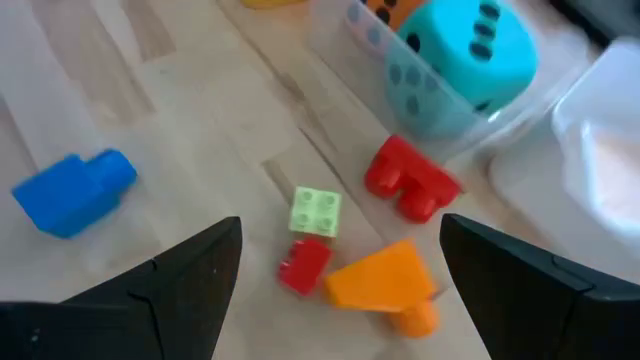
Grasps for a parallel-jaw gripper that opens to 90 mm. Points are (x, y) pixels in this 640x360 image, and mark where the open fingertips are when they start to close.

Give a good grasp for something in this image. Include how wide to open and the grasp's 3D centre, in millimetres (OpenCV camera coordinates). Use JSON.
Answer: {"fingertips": [[342, 326], [374, 233]], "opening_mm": 66, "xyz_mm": [27, 68, 221]}

